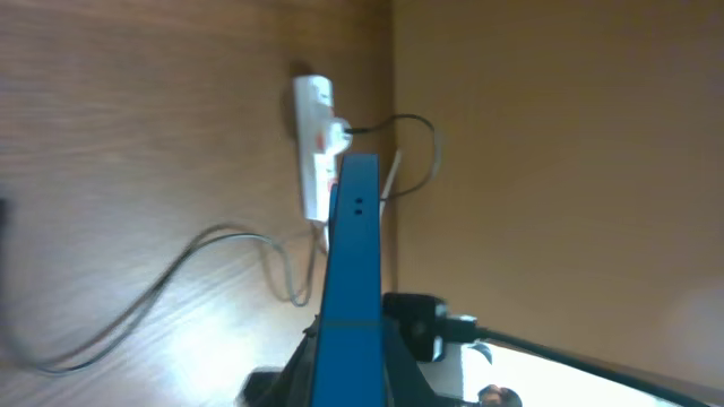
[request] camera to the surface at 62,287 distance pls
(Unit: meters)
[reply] around 0.264 metres
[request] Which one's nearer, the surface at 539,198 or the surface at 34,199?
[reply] the surface at 34,199
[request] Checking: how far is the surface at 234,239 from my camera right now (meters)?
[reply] around 0.422 metres
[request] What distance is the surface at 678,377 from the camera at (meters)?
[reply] around 0.758 metres
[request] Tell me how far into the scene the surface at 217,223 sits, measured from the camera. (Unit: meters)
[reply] around 0.396 metres
